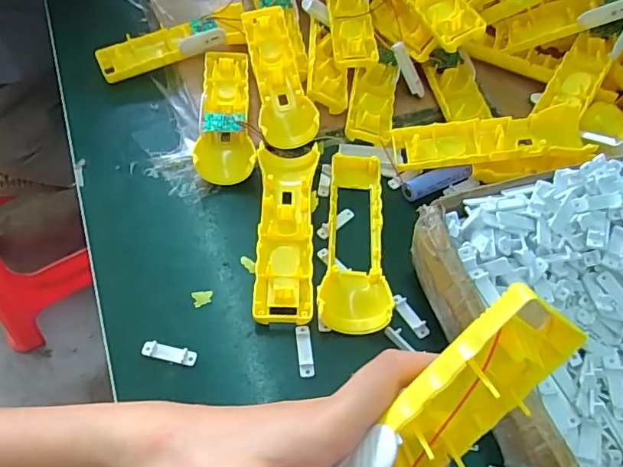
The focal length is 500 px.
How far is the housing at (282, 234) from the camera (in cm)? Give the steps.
Edges: (289, 158), (284, 323)
Physical span: about 13.2 cm
Span in the image = sqrt((289 - 284)^2 + (323 - 158)^2) = 165 px
Distance = focal length * physical span / span in the image = 500 * 13.2 / 165 = 40.0 cm
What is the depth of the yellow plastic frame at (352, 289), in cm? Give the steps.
Edges: (355, 156), (355, 335)
Physical span: about 14.2 cm
Span in the image = 335 - 156 = 179 px
Distance = focal length * physical span / span in the image = 500 * 14.2 / 179 = 39.7 cm
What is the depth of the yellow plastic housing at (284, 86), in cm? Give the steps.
Edges: (270, 7), (293, 148)
Physical span: about 13.6 cm
Span in the image = sqrt((293 - 270)^2 + (148 - 7)^2) = 143 px
Distance = focal length * physical span / span in the image = 500 * 13.6 / 143 = 47.6 cm
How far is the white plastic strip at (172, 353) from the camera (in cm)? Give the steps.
Edges: (142, 347), (196, 360)
Physical span: about 3.8 cm
Span in the image = sqrt((196 - 142)^2 + (360 - 347)^2) = 56 px
Distance = focal length * physical span / span in the image = 500 * 3.8 / 56 = 33.9 cm
